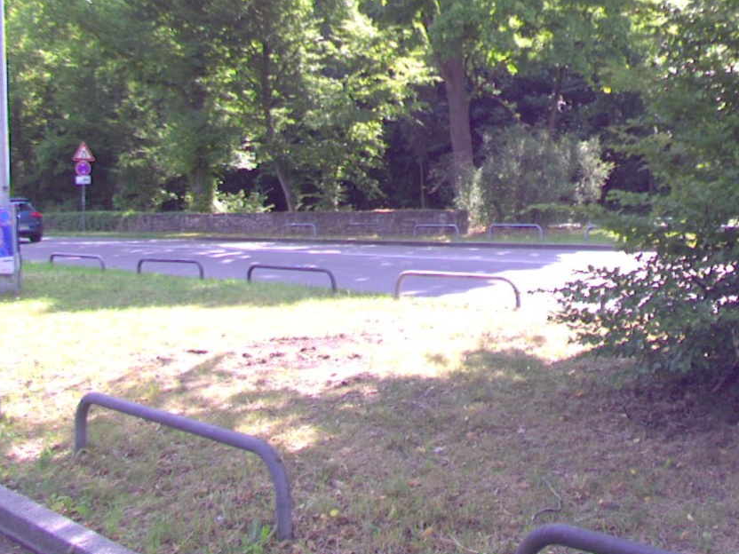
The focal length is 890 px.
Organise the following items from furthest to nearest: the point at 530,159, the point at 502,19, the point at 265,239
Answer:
the point at 265,239
the point at 530,159
the point at 502,19

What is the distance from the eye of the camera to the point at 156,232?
1427 inches

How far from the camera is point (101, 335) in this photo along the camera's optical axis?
8.91 meters

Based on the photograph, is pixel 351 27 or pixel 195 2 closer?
pixel 195 2

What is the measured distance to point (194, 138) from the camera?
3838 cm

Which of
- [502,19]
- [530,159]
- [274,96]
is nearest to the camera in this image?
[502,19]

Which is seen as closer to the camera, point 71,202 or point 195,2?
point 195,2

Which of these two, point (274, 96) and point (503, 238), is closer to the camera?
point (503, 238)

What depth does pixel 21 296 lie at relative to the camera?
12387mm

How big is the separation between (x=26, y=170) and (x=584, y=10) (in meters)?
32.2

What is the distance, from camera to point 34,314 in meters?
10.6

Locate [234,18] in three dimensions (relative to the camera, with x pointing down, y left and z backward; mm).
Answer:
(-8019, 4211, -28378)

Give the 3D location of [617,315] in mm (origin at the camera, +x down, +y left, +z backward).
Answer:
(401, -2570, -9002)

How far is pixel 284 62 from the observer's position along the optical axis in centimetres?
3303

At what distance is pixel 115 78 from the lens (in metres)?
41.7

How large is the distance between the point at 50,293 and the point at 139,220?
25054mm

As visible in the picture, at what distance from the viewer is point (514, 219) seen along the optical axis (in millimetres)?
25840

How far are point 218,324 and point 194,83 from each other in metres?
31.5

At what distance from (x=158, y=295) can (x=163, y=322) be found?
280 cm

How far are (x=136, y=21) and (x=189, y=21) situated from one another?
10.0 ft

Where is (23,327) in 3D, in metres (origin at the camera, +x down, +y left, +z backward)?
(0.46, 3.43, -9.67)

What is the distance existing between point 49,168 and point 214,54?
632 inches

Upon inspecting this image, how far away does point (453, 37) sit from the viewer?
23306 millimetres
